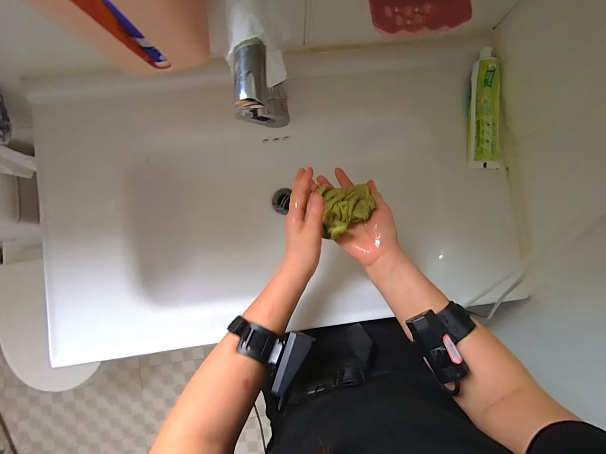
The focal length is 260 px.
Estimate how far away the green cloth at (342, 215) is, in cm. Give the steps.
Edge pixels: (324, 208), (375, 208)
Actual size: about 7.4 cm
Size in pixels = 375 - 324 = 51 px
Depth = focal length * actual size / size in pixels = 260 * 7.4 / 51 = 37.7 cm
